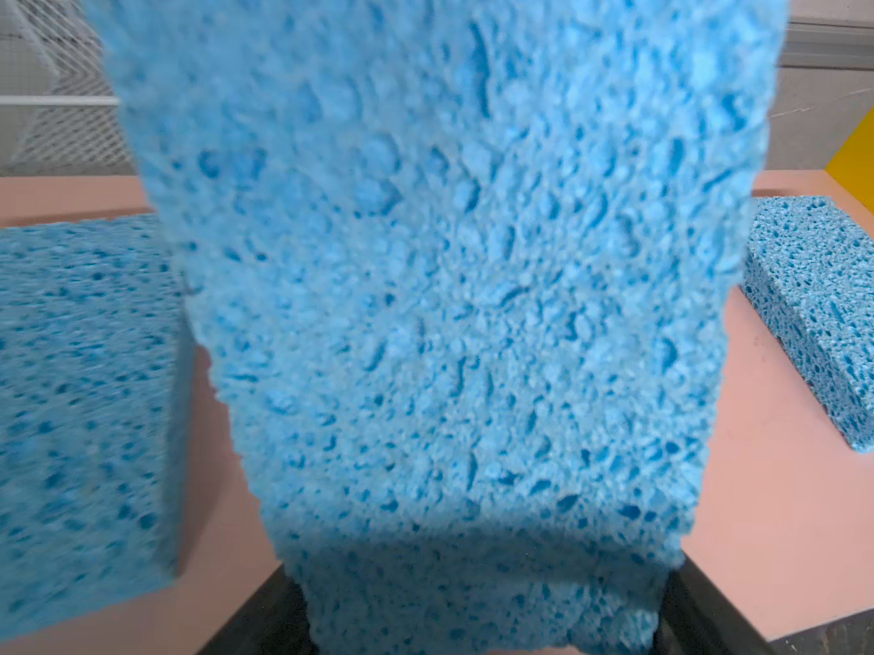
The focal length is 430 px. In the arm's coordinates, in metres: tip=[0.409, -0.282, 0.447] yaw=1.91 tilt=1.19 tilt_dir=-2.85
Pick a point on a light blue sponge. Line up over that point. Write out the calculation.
Light blue sponge: at (444, 248)
Going straight down, the gripper lands at: (482, 561)
Error right in the picture ≈ -0.013 m
Error up in the picture ≈ 0.017 m
Picture right, in the arm's axes = (cos(yaw), sin(yaw)) = (cos(1.91), sin(1.91)) = (-0.333, 0.943)
Picture up, in the arm's axes = (-sin(yaw), cos(yaw)) = (-0.943, -0.333)
Move = error right · picture right + error up · picture up = -0.013 · (-0.333, 0.943) + 0.017 · (-0.943, -0.333) = (-0.012, -0.018) m
New position = tip + move = (0.409, -0.282) + (-0.012, -0.018) = (0.397, -0.300) m
Distance to move = √((-0.012)² + (-0.018)²) = 0.022 m
Lined up before moving (within 0.02 m)? 0.022 ≥ 0.02, so no
